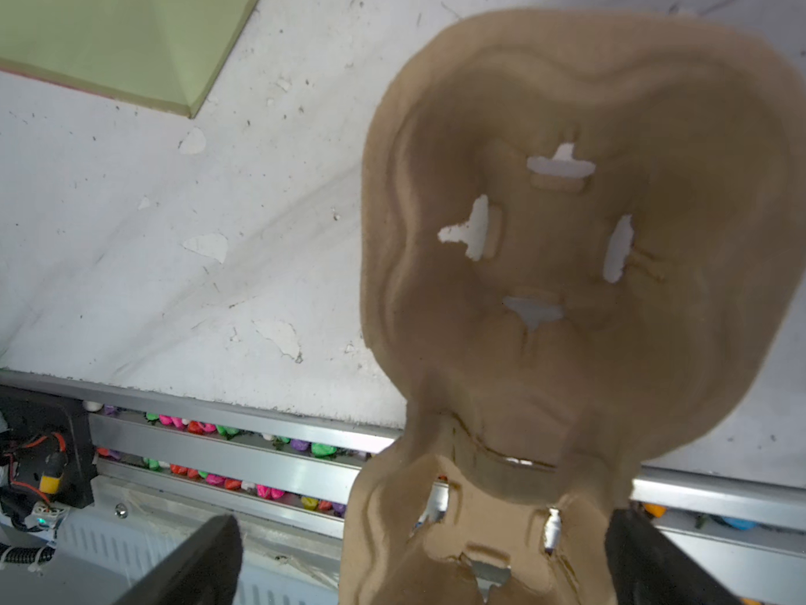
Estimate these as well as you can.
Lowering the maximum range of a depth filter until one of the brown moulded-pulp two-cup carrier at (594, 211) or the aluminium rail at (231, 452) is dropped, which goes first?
the aluminium rail
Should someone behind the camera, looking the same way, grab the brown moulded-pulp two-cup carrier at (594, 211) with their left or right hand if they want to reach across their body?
left
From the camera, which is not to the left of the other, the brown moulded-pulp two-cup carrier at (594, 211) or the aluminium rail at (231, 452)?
the brown moulded-pulp two-cup carrier
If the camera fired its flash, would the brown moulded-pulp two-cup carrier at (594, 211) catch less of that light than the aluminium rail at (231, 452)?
no
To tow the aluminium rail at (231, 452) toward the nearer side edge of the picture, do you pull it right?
no
